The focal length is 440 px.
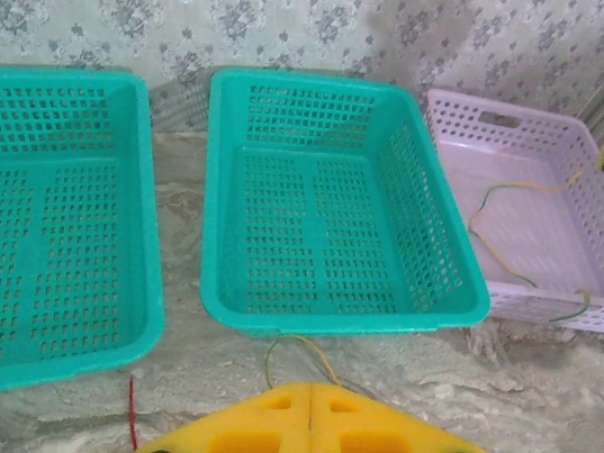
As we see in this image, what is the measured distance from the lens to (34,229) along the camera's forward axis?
479 mm

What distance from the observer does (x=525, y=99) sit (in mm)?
747

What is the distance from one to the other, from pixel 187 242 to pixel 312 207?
164 millimetres

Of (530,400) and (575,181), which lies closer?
(530,400)

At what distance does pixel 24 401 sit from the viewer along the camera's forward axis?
0.377 meters

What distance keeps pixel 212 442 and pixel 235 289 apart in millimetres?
414

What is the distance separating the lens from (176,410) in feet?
1.294

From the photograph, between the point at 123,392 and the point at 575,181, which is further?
the point at 575,181

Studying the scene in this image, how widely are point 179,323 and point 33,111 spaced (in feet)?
0.977

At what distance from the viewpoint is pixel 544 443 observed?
0.435 meters

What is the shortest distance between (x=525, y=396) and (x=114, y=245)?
0.477 metres

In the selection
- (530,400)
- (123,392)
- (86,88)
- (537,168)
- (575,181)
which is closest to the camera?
(123,392)

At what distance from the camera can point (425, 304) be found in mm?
480

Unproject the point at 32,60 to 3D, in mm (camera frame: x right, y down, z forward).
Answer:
(-301, -186, 495)

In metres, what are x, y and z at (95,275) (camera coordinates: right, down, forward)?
(-0.218, 0.052, 0.461)

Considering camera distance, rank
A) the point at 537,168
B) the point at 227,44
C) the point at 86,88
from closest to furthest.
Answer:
the point at 86,88 < the point at 227,44 < the point at 537,168

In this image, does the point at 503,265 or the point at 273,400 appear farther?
the point at 503,265

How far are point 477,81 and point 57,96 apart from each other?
0.585 metres

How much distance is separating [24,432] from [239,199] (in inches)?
12.75

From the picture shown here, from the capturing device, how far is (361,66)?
0.614m

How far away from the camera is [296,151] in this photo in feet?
2.070

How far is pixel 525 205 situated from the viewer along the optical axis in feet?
2.131

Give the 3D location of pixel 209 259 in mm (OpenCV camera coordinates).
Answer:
(-79, 28, 379)
